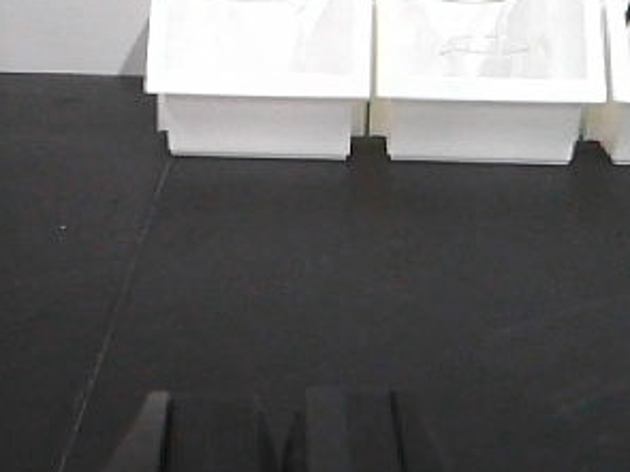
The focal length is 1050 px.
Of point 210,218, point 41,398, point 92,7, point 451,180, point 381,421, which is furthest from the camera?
point 92,7

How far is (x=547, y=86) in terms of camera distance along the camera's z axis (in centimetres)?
69.9

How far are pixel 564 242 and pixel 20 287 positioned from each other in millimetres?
307

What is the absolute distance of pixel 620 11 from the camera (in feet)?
2.37

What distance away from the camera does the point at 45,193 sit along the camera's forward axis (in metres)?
0.66

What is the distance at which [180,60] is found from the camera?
73.8 cm

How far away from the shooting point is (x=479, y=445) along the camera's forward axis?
436 mm

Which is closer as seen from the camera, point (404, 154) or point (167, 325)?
point (167, 325)

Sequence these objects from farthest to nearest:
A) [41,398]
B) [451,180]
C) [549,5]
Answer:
[549,5] → [451,180] → [41,398]

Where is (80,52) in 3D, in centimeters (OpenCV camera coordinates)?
(-20.3, -15.9, 90.4)

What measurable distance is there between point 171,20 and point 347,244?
0.23 m

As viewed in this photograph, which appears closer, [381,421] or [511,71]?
[381,421]

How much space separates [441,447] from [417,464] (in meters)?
0.34

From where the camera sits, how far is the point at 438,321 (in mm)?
530

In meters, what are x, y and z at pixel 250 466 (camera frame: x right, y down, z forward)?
(-0.006, 0.022, 0.100)

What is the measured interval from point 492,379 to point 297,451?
0.39 m

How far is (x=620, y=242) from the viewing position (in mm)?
623

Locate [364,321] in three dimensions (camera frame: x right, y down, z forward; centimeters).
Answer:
(2.4, 4.2, 52.7)

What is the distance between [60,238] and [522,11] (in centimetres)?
43.4

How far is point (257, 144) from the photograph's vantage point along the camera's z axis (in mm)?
731

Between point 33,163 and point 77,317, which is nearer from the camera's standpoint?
point 77,317

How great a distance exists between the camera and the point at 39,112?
31.85 inches

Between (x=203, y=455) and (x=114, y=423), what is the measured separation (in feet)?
1.14
